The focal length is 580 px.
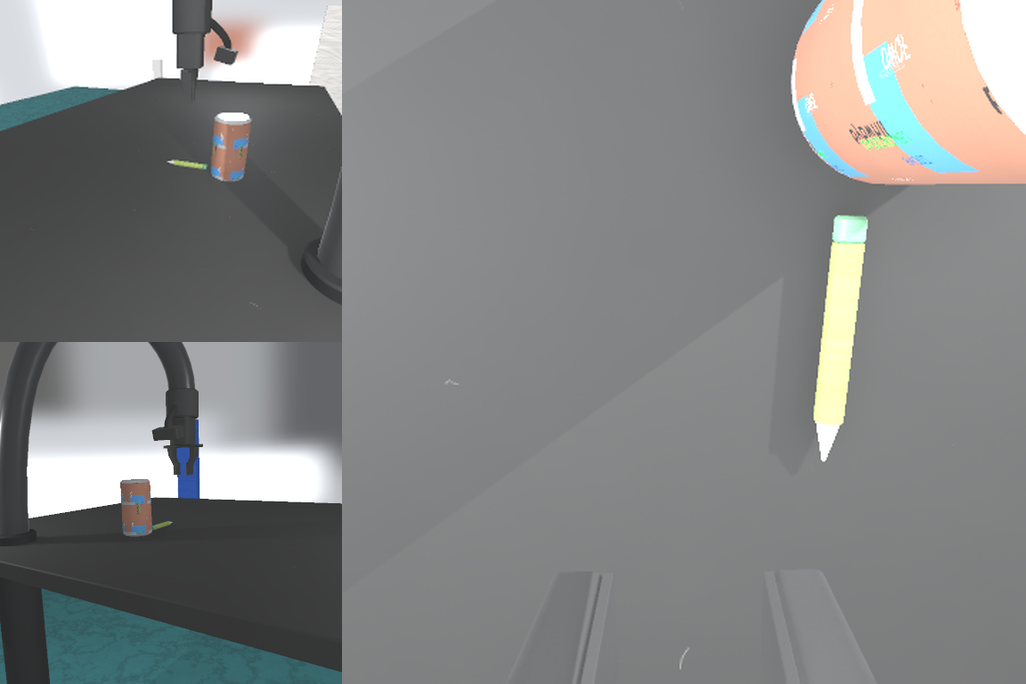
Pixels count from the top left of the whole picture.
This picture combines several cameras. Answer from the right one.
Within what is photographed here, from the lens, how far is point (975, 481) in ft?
0.756

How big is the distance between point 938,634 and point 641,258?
20.3cm

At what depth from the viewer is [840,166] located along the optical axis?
0.184 meters

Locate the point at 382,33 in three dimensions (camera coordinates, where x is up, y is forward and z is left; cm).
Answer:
(9.9, 18.5, 9.7)

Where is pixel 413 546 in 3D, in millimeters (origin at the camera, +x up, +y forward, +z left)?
(-83, 234, 111)

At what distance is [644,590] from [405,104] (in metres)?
0.204

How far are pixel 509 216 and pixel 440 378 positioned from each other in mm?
67

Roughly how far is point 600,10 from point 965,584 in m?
0.259

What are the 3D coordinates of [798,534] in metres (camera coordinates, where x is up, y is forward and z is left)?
(-0.078, 0.235, -0.046)

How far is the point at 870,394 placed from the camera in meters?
0.220

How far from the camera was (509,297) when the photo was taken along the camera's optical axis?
0.681 feet

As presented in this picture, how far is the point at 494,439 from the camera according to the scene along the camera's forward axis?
0.729ft

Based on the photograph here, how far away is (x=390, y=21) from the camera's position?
0.603 feet

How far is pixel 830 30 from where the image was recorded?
0.141m

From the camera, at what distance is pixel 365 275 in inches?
8.06

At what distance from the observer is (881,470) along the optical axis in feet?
0.749
